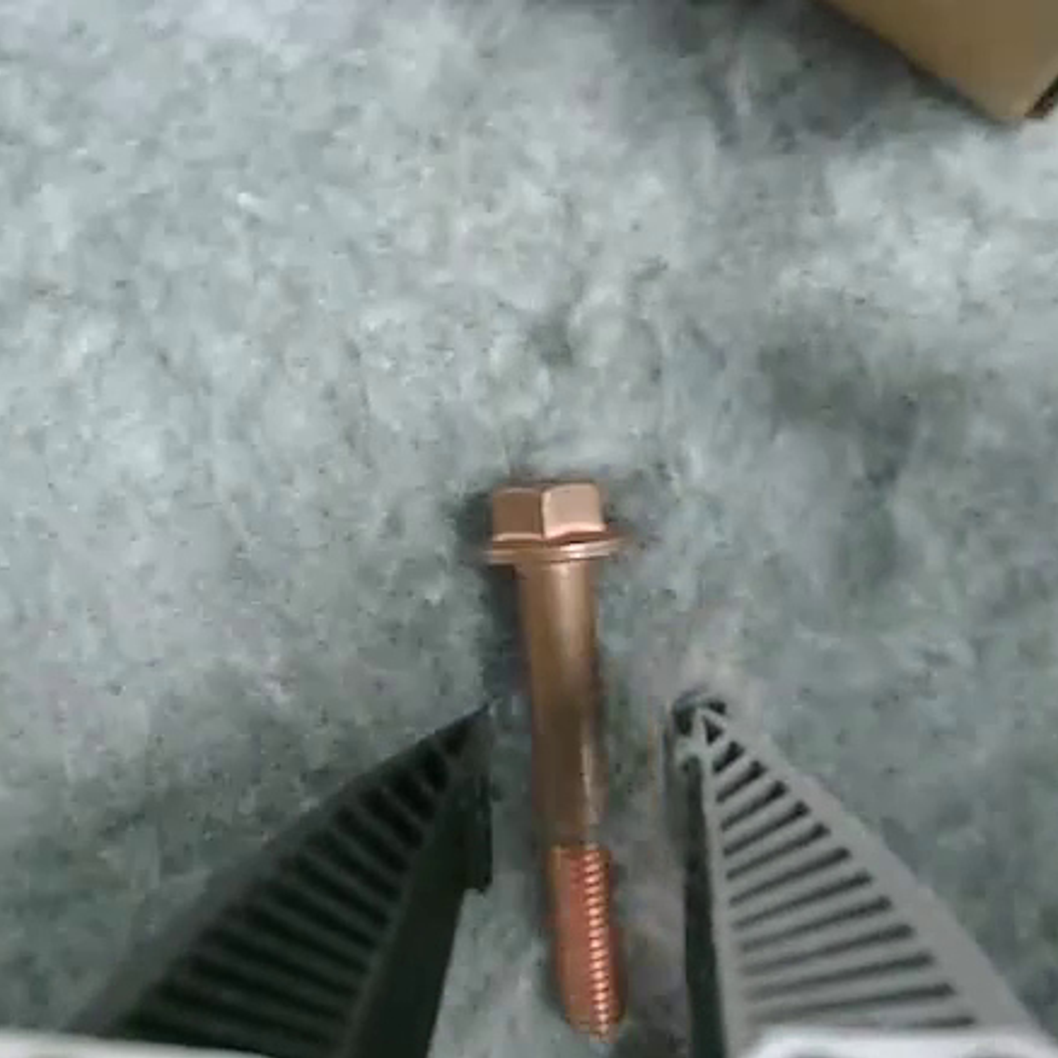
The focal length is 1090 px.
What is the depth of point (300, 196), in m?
0.15
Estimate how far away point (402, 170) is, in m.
0.14
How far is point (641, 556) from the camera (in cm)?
14.1
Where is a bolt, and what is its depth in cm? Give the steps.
Pixel: (551, 636)
Opposite edges: (553, 481), (556, 986)
Apparent size = sqrt((556 - 553)**2 + (986 - 481)**2) = 505 px
Physical size ~ 6.8 cm
Depth = focal length * physical size / apparent size = 1090 * 6.8 / 505 = 14.7 cm
